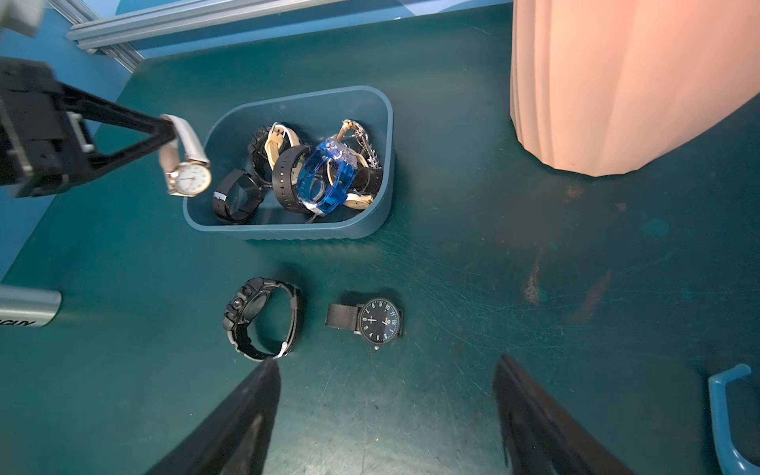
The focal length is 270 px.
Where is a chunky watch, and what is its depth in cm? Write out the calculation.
Location: (376, 319)
Edge pixels: (341, 304), (402, 334)
Span in pixels = √((402 - 341)² + (334 - 304)²) = 68 px
True span ≈ 6.5 cm
Distance from the camera = focal length · true span / span in pixels = 270 · 6.5 / 68 = 25.8 cm
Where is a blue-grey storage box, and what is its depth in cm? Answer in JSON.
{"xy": [312, 113], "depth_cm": 33.5}
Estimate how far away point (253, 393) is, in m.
0.083
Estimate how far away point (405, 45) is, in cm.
41.4
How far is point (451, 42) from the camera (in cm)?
39.3
